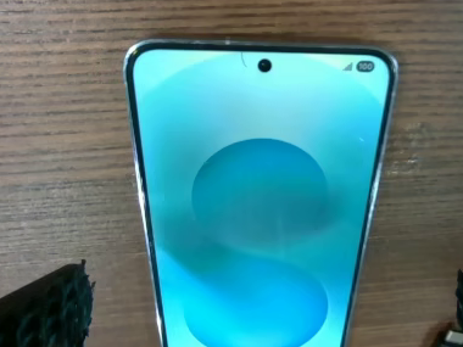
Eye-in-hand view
<question>How far across, left or right, is the phone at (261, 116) from the jaws (inches)? Digits only. Positive means right.</question>
<answer>-0.2</answer>
<question>In the end effector's frame, what's the up/down move from the current aim to the phone (inches)? Digits only. Use signs: + is down.</question>
<answer>-1.3</answer>
<question>If I'm looking through this camera, how far away is the phone (inches)? Digits only.</question>
<answer>4.3</answer>
